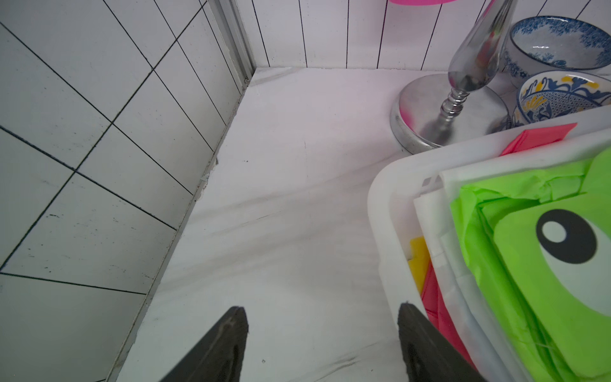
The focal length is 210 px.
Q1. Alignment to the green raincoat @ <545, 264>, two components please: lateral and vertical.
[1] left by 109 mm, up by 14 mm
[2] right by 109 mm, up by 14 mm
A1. 2

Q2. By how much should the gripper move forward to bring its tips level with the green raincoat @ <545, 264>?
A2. 12 mm.

